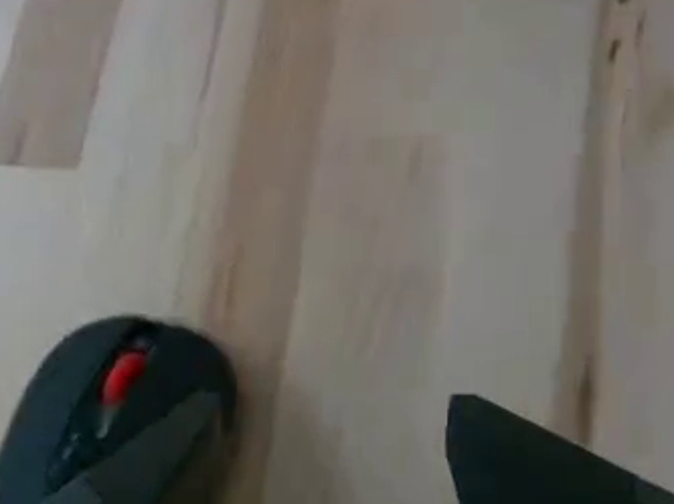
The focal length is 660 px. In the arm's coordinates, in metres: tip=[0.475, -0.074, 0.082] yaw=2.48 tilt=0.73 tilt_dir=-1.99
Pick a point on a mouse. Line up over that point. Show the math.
Mouse: pixel (98, 415)
Spot straight below the gripper: (372, 475)
Gap right in the image ≈ -0.067 m
Gap up in the image ≈ 0.013 m
Image right, in the arm's axes = (cos(yaw), sin(yaw)) = (cos(2.48), sin(2.48)) = (-0.789, 0.614)
Image up, in the arm's axes = (-sin(yaw), cos(yaw)) = (-0.614, -0.789)
Move = gap right · image right + gap up · image up = -0.067 · (-0.789, 0.614) + 0.013 · (-0.614, -0.789) = (0.045, -0.051) m
New position = tip + move = (0.475, -0.074) + (0.045, -0.051) = (0.520, -0.125) m
Distance to move = √(0.045² + (-0.051)²) = 0.068 m
Lined up to begin with (within 0.02 m)? 0.068 ≥ 0.02, so no
